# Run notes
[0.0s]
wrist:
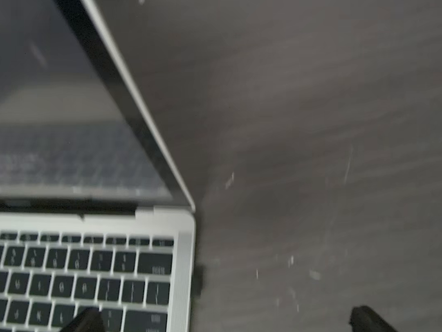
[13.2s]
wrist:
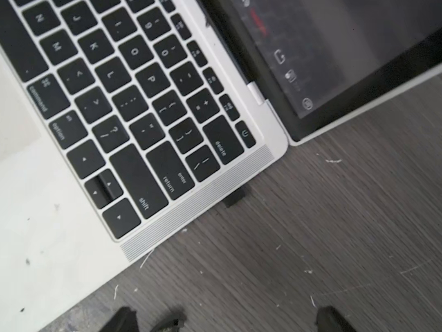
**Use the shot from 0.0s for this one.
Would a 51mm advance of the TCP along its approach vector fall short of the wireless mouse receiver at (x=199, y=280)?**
yes

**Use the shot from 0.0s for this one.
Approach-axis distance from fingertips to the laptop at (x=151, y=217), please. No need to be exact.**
112mm

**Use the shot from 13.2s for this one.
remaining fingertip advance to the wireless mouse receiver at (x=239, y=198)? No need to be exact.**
85mm

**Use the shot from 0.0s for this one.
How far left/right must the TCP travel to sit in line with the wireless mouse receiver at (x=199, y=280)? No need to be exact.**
25mm left

